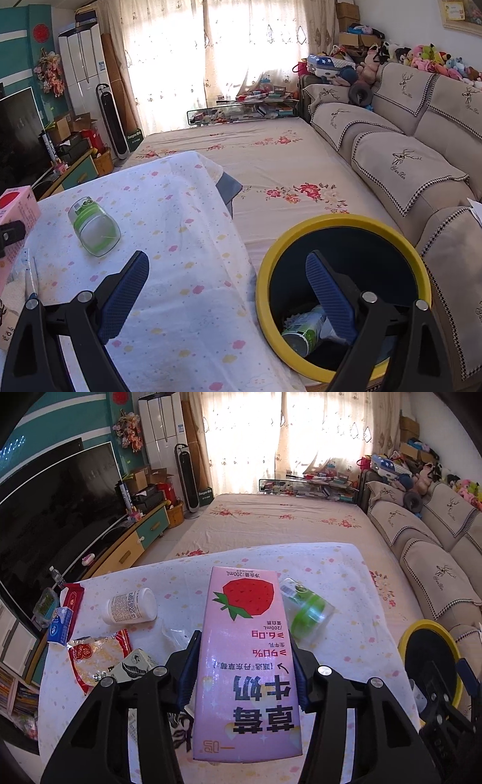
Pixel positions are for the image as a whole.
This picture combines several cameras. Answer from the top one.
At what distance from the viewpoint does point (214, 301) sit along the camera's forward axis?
158 millimetres

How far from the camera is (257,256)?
0.801 metres

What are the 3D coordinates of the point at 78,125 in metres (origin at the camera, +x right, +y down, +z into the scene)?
(-1.640, -0.730, 1.581)

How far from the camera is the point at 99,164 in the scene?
1.821 metres

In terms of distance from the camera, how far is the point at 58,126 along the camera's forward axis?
50.73 inches

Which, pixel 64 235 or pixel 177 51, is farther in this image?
pixel 177 51

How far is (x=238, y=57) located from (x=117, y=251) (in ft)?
8.582

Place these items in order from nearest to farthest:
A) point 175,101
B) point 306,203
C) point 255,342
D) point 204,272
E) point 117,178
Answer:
1. point 255,342
2. point 204,272
3. point 117,178
4. point 306,203
5. point 175,101

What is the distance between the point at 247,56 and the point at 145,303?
2681 mm

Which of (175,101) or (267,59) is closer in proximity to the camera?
(267,59)

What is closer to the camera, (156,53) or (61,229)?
(61,229)

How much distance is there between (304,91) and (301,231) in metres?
2.071

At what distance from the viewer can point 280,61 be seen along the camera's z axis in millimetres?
2188

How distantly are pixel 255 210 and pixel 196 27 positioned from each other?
230.4cm

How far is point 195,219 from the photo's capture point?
0.238 meters

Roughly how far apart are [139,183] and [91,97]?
2.334m

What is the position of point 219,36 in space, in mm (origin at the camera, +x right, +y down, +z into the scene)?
(-212, -1902, 1973)

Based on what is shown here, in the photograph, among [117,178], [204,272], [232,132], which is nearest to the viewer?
[204,272]

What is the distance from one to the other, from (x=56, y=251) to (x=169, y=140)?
2002 millimetres

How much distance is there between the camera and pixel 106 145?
200.9 centimetres

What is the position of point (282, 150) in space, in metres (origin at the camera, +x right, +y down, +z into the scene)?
(0.315, -0.346, 1.562)

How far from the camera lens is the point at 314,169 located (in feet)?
4.269

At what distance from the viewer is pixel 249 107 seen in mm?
2218
